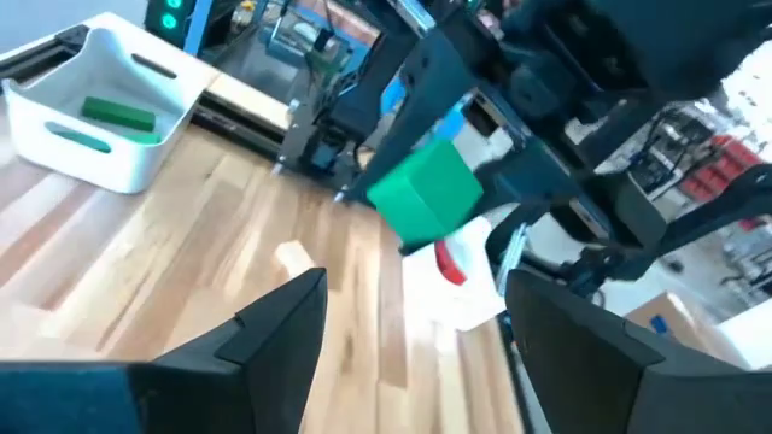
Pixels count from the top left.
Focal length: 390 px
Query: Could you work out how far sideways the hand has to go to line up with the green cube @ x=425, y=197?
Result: 0.4 cm right.
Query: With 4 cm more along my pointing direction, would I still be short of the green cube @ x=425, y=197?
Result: Yes.
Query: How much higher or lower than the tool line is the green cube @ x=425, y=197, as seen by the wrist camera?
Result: 1.2 cm up.
